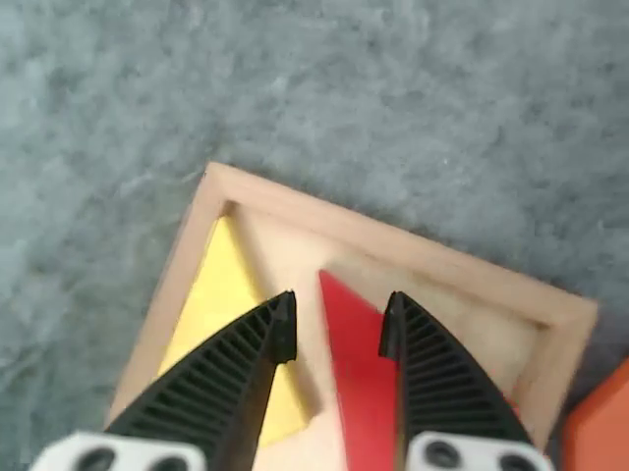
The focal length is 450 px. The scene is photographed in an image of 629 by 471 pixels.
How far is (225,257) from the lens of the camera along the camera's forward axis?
138 mm

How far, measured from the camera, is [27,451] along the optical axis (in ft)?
0.50

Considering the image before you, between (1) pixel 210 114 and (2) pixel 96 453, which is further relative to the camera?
(1) pixel 210 114

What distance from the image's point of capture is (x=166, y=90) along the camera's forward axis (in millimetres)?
152

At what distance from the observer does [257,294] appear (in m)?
0.14

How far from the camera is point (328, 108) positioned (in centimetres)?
14.4

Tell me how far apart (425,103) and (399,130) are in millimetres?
11

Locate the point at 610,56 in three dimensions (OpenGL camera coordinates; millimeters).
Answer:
(89, 51, -131)

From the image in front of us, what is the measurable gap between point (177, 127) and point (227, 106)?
18mm

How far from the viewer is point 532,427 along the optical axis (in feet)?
0.41

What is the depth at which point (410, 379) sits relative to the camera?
0.09m

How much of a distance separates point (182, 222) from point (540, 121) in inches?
4.57

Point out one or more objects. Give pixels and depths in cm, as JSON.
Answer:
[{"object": "square wooden tray", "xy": [393, 240], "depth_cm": 13.1}]

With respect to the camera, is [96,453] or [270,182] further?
[270,182]

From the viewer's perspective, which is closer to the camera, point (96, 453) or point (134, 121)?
point (96, 453)

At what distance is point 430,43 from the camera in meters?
0.14

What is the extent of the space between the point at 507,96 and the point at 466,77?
14 millimetres

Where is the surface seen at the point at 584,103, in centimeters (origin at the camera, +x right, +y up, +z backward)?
(8.1, 3.7, -13.2)
